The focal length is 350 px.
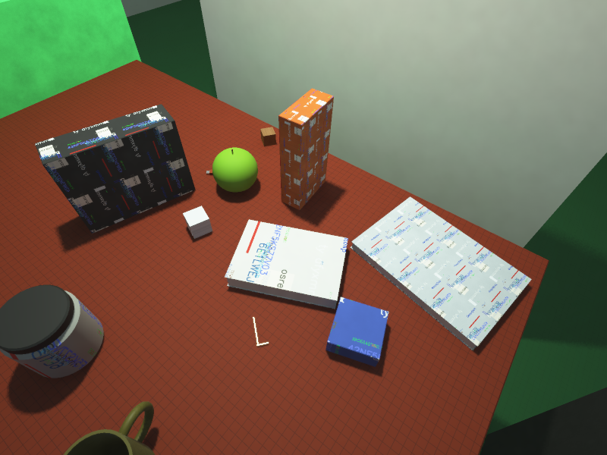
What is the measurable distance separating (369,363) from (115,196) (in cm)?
47.7

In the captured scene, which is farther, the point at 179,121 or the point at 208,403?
the point at 179,121

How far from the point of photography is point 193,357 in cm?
47.7

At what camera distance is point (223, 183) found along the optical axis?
0.632 m

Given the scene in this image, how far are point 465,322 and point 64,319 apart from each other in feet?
1.699

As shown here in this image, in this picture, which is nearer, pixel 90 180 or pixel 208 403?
pixel 208 403

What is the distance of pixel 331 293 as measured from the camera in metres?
0.514

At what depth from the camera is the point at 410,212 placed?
0.631 meters

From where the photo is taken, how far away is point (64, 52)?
842mm

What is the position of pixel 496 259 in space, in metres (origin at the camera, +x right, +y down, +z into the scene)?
(0.314, 0.052, 0.571)

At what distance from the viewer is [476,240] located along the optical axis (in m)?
0.616

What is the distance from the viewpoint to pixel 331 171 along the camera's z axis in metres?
0.721

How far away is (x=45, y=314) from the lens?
410 mm

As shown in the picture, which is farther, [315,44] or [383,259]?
[315,44]

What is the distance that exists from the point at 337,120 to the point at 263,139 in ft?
1.231

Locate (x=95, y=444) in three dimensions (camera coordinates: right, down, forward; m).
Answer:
(-0.217, 0.226, 0.367)

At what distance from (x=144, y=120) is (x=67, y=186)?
0.150 meters

